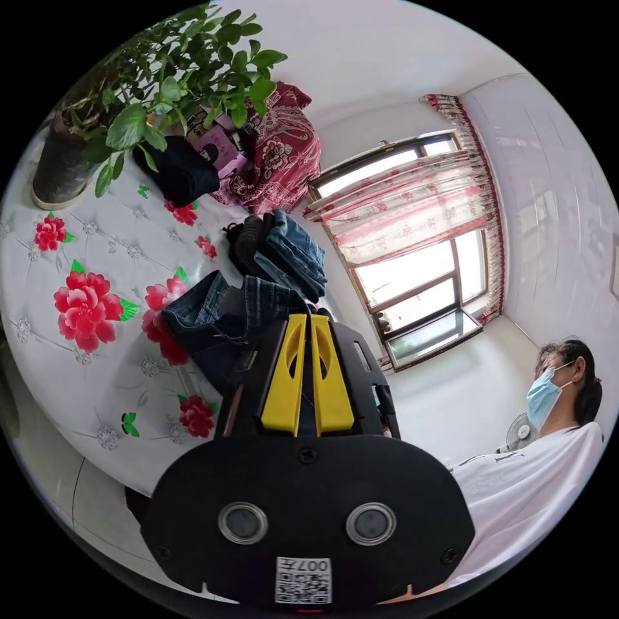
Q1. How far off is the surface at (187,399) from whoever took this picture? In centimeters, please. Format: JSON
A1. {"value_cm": 28.9}

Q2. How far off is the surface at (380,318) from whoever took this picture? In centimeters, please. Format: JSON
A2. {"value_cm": 280.3}

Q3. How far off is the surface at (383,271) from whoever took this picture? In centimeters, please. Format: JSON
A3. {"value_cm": 230.9}

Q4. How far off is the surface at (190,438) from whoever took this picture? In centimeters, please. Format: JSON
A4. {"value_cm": 25.0}

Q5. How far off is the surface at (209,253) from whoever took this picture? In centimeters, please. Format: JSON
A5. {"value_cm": 53.7}

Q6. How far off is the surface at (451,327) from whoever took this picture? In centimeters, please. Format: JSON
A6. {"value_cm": 252.1}

